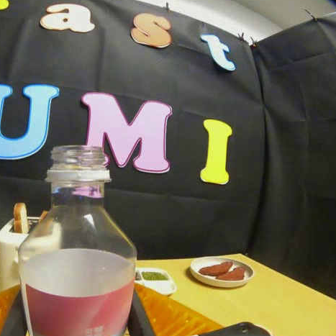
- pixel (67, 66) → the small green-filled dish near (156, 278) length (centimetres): 84
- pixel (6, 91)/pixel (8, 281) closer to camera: pixel (8, 281)
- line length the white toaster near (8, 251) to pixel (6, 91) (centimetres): 62
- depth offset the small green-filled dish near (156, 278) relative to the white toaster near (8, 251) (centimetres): 23
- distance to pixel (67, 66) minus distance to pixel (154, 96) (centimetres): -16
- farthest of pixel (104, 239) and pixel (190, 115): pixel (190, 115)
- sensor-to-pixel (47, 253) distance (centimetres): 9
